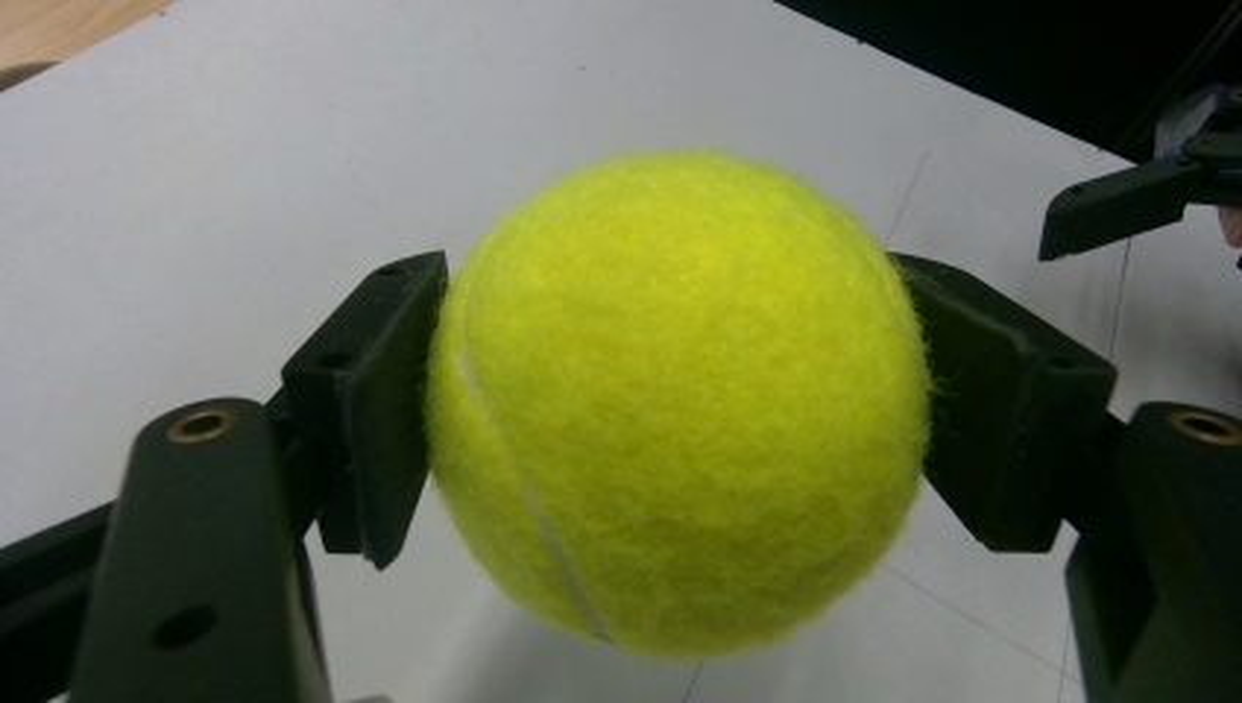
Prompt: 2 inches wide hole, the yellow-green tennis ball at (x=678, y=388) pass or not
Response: no

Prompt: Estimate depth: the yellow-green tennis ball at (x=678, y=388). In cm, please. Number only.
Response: 7.3

